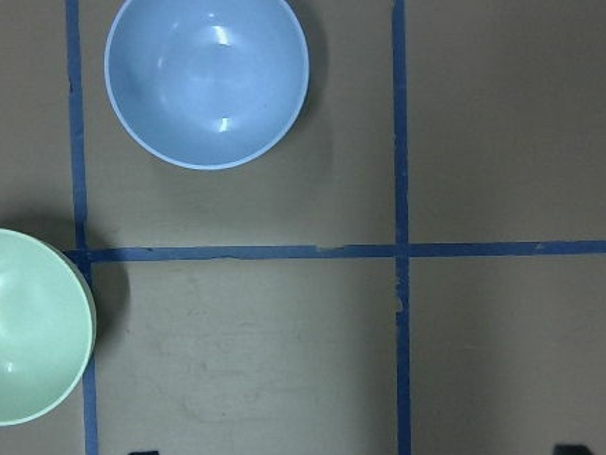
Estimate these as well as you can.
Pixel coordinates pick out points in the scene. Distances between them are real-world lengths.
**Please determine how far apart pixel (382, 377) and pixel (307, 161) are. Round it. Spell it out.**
Seventeen centimetres.

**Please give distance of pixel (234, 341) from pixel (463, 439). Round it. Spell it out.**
Nineteen centimetres.

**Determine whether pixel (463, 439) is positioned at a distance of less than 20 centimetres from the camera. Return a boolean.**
False

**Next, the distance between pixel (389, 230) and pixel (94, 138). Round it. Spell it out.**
Twenty-three centimetres.

